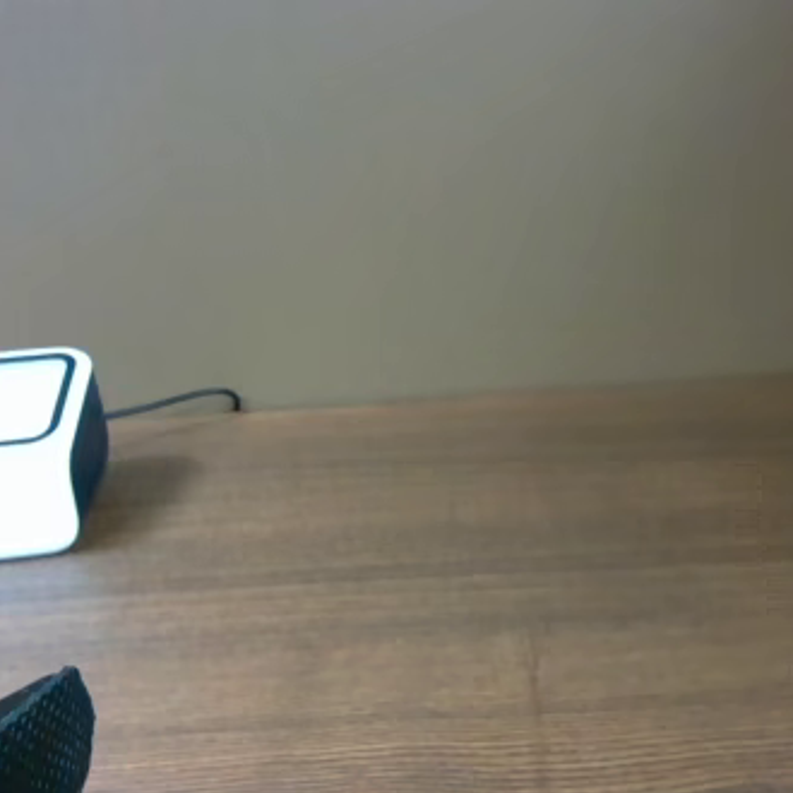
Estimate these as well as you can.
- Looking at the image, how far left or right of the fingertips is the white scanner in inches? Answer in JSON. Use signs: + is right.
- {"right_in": -10.3}
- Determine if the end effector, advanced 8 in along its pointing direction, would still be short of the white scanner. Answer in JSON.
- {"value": true}
